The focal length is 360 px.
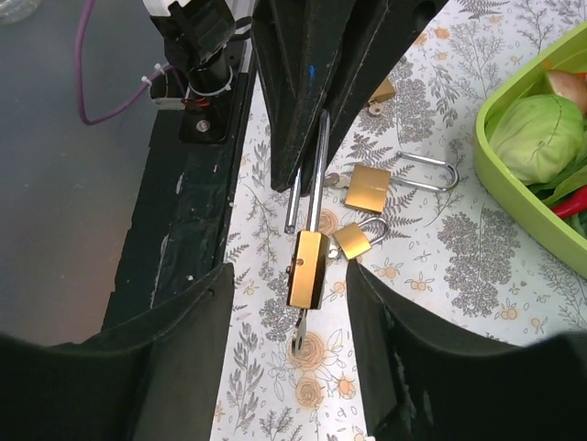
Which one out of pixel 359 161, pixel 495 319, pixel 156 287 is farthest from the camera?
pixel 359 161

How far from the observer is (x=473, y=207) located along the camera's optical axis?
0.427 metres

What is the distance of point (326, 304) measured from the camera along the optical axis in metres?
0.402

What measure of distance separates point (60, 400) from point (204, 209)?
428 mm

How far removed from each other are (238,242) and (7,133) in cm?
41.6

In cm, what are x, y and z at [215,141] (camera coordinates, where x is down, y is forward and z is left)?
(-11.4, 49.3, 10.7)

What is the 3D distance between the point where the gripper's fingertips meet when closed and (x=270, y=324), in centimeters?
26.9

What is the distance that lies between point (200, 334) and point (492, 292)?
0.382 m

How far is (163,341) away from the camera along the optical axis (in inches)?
2.87

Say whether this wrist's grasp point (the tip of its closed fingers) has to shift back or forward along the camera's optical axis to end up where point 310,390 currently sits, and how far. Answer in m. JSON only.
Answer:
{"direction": "forward", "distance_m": 0.223}

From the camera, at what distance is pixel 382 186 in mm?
432

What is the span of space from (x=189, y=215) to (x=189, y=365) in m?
0.390

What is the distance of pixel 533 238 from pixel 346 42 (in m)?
0.383

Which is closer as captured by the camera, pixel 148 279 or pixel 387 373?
pixel 387 373

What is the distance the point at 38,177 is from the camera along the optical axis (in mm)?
507

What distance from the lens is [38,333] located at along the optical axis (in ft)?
1.389

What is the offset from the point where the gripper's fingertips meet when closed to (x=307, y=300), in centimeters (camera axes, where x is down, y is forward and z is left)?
(0.6, -3.1, -0.6)

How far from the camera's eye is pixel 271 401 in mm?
372

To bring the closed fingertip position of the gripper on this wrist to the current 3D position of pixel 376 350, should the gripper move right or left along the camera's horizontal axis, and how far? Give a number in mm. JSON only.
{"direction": "right", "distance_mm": 24}

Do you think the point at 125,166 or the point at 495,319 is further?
the point at 125,166

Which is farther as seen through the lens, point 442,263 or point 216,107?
point 216,107

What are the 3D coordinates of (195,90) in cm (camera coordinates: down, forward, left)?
(-18.9, 50.6, 13.8)

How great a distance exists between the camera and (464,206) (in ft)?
1.408

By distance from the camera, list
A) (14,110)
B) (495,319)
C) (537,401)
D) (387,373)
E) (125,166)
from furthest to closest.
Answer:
(14,110)
(125,166)
(495,319)
(387,373)
(537,401)

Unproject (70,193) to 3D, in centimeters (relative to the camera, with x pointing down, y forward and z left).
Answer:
(-4.3, 49.2, 30.8)

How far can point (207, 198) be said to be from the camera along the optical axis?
469 millimetres

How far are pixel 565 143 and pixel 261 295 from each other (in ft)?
1.141
